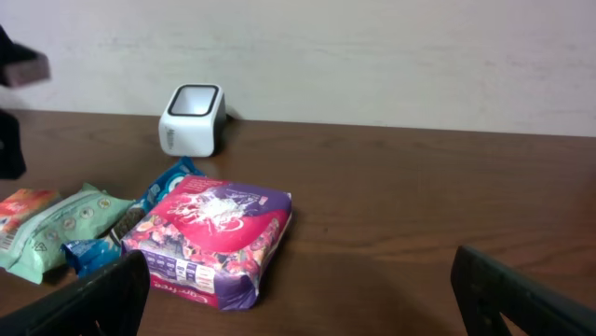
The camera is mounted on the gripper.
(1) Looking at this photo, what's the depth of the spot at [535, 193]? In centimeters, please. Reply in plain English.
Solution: The range from the camera to the spot at [535, 193] is 40.2 cm.
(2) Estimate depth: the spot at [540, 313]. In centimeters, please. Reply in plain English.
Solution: From where the picture was taken, the spot at [540, 313] is about 6.1 cm away.
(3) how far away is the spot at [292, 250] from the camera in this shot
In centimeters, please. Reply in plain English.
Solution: The spot at [292, 250] lies at roughly 32.2 cm from the camera.
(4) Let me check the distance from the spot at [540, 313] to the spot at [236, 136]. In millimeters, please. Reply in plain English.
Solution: Measured in 3D, the distance from the spot at [540, 313] to the spot at [236, 136] is 525 mm.
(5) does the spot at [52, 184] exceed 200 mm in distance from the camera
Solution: yes
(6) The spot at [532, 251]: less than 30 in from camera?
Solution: yes
